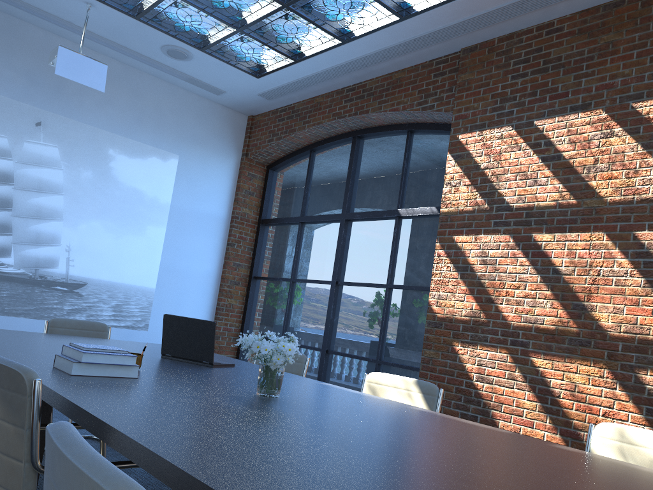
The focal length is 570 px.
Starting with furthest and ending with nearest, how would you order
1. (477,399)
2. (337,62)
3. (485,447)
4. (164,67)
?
(164,67) → (337,62) → (477,399) → (485,447)

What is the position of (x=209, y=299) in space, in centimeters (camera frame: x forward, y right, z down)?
(790, -164, 45)

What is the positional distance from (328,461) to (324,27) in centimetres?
490

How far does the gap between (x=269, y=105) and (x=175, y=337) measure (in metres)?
4.93

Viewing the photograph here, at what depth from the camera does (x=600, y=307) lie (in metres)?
4.09

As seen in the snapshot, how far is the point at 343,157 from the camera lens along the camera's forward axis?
7253mm

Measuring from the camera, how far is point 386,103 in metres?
6.17

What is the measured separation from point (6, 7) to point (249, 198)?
3615 mm

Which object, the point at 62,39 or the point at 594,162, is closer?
the point at 594,162

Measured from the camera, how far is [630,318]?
12.9ft

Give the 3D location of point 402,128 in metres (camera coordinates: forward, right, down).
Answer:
(6.44, 0.87, -1.58)

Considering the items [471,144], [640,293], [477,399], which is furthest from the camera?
[471,144]

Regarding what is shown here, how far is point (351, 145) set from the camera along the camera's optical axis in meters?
7.18

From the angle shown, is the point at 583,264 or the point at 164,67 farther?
the point at 164,67

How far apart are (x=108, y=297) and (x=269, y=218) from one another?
2.50 m

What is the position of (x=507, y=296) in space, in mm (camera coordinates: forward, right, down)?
(4648, 1492, 237)

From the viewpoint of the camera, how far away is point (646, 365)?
380 cm

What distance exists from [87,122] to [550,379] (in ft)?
19.0

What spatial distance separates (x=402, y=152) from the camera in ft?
21.3

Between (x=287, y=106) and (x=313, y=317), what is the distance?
285cm

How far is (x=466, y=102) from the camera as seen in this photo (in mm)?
5322

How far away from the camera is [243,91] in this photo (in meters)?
7.35

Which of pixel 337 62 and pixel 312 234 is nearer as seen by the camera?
pixel 337 62
